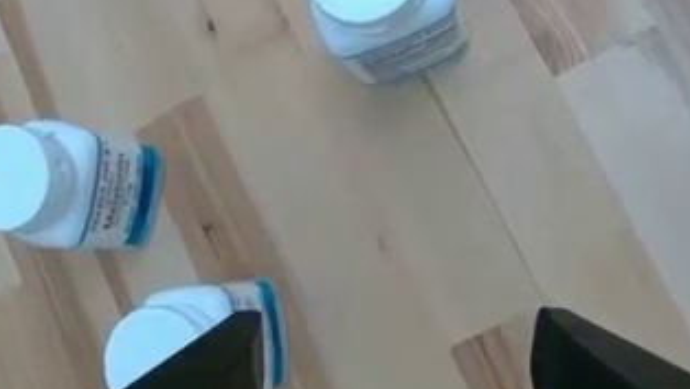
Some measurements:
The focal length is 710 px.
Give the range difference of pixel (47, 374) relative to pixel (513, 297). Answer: 5.2 centimetres
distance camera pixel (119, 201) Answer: 30.0 centimetres
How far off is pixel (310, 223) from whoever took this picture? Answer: 31.5 centimetres
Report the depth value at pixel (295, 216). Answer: 31.7 centimetres
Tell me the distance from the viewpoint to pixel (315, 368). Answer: 30.9 centimetres
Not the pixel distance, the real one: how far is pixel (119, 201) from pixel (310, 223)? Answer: 8.2 centimetres
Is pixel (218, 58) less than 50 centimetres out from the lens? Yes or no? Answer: yes
